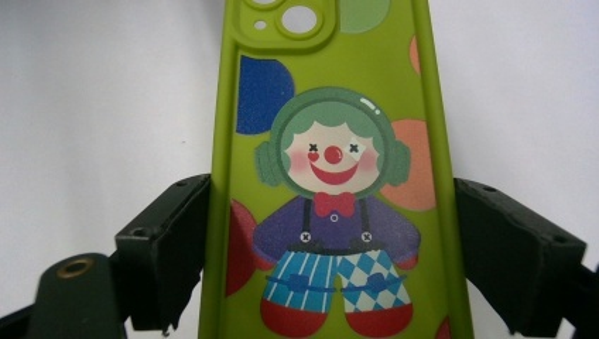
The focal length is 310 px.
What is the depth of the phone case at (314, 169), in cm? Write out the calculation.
True span ~ 6.4 cm
Edges: (212, 169), (449, 169)
Apparent span = 449 - 212 = 237 px
Depth = focal length * true span / apparent span = 310 * 6.4 / 237 = 8.4 cm
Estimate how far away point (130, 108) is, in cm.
18.6
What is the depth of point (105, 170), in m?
0.174
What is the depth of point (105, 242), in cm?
16.2
